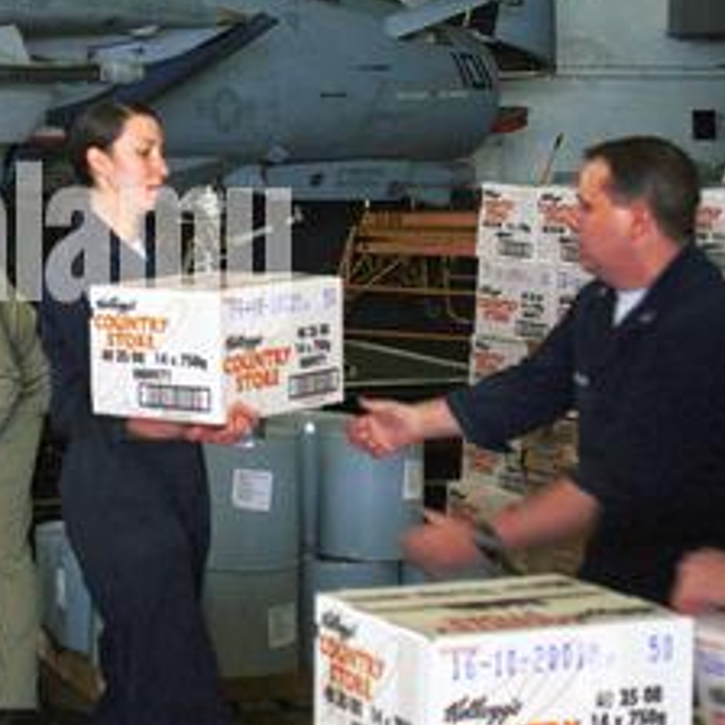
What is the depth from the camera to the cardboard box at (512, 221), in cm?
637.9
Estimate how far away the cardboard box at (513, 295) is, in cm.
627.3
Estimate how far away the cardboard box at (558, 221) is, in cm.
617.4
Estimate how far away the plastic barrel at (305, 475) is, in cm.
521.5
